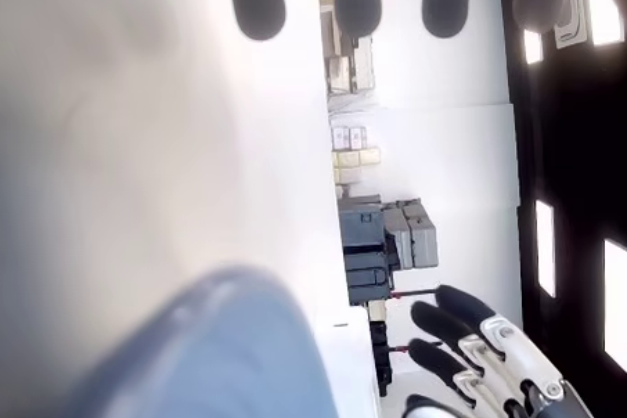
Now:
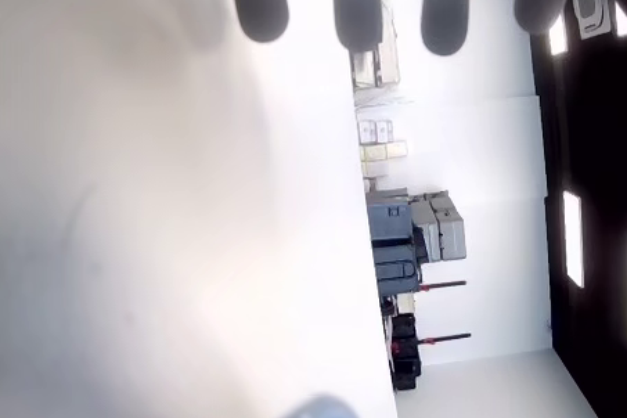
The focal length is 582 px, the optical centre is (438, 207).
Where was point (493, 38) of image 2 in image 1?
[470, 46]
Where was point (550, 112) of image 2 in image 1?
[523, 120]
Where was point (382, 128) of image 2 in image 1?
[356, 134]
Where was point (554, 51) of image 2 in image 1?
[529, 60]
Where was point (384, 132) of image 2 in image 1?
[357, 138]
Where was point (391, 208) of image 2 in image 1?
[363, 214]
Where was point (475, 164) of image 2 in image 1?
[448, 172]
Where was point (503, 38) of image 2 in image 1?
[479, 46]
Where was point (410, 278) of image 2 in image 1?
[382, 285]
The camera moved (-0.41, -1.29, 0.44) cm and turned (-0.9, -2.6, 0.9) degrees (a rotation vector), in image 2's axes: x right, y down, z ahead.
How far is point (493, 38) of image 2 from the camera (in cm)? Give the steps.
In image 1: (470, 46)
Lens distortion: too large to triangulate
Depth ≈ 373.5 cm
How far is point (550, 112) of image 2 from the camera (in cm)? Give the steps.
In image 1: (523, 120)
Lens distortion: small
With the camera's turn undone = (523, 120) rotated by (0.9, 2.6, -0.9) degrees = (549, 108)
Shift in y = 108 - 112 = -4 px, too small to triangulate
Depth ≈ 394.1 cm
